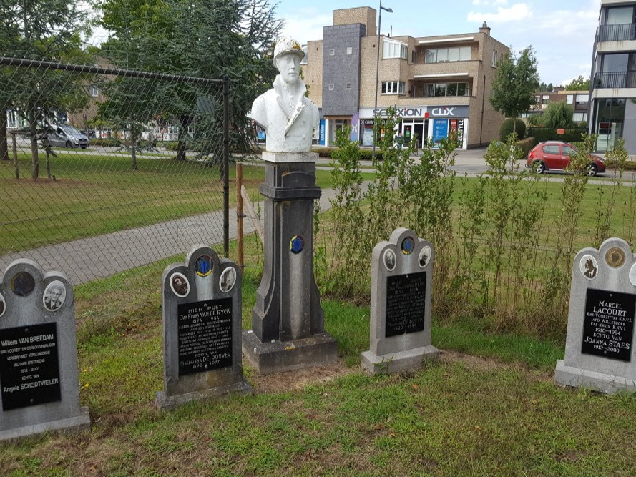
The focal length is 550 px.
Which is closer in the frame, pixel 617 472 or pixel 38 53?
pixel 617 472

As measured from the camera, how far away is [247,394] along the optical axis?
457 centimetres

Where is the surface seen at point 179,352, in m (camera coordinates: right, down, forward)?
(-1.09, 0.91, 4.31)

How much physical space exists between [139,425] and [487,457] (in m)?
2.51

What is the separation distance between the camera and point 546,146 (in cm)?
2558

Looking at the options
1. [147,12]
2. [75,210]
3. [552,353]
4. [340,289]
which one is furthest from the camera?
[147,12]

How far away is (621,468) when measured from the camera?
3710 millimetres

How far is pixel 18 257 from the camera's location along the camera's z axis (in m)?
8.42

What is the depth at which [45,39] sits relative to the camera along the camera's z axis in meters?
19.7

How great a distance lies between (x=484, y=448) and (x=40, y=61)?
4517 mm

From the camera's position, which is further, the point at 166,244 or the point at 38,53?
the point at 38,53

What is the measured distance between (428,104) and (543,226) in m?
37.0

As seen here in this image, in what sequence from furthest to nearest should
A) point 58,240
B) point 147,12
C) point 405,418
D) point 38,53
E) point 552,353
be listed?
point 147,12 > point 38,53 > point 58,240 > point 552,353 > point 405,418

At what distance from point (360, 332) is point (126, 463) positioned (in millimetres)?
3003

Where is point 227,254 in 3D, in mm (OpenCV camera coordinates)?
(-1230, 222, 7376)

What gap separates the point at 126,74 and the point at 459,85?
4630cm

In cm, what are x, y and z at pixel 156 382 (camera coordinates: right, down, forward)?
(-140, 126, 472)

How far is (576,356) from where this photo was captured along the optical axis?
16.3 ft

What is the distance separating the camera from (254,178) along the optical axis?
2102cm

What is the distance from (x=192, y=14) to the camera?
70.5ft

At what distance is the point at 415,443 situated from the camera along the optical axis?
389 centimetres

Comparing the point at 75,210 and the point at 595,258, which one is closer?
the point at 595,258

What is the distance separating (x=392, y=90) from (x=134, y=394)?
4649 centimetres
